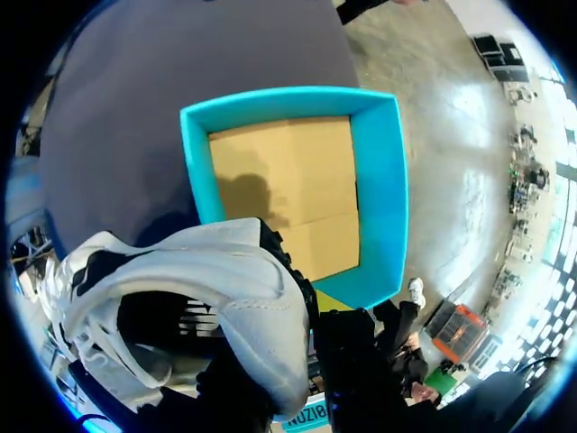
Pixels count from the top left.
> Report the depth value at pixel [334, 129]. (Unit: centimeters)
34.3 cm
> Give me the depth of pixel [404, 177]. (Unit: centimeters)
26.3 cm
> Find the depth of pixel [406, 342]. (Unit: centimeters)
94.7 cm
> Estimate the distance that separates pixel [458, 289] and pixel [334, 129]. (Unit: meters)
4.136 m
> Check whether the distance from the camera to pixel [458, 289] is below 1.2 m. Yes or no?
no
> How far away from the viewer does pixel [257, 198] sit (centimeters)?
34.1 cm
